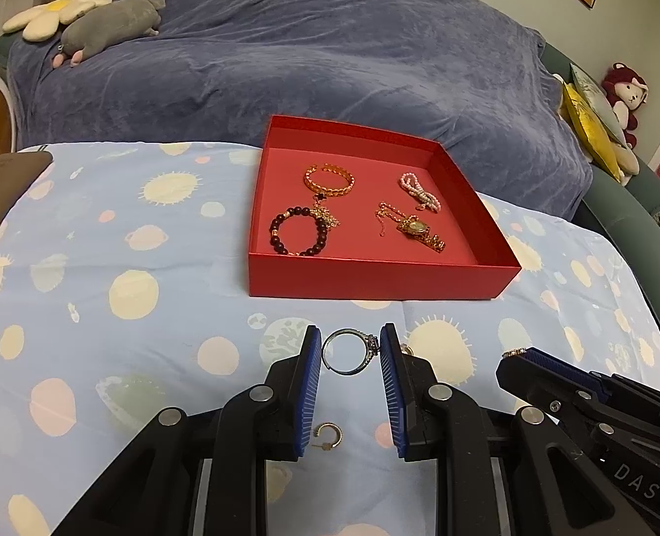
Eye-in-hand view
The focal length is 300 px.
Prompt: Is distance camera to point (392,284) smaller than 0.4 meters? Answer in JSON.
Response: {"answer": true}

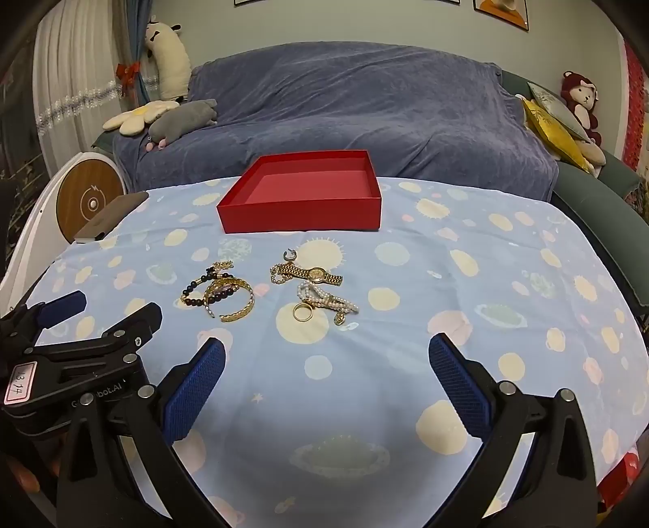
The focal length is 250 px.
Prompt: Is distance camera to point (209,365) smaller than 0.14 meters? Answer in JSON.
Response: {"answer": true}

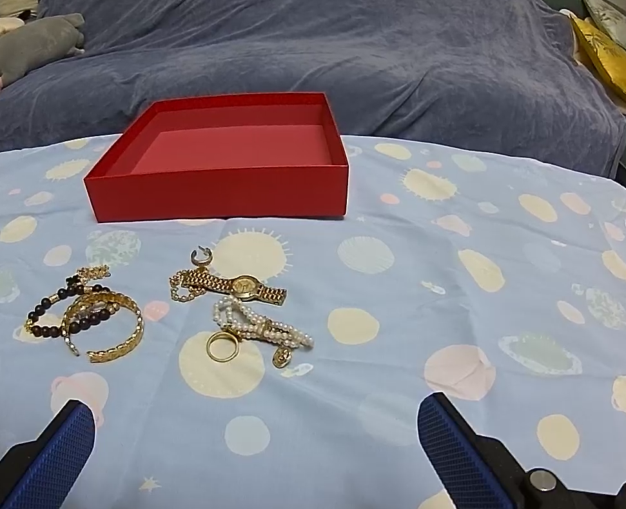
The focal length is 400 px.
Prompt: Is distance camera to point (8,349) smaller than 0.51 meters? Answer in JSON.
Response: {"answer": true}

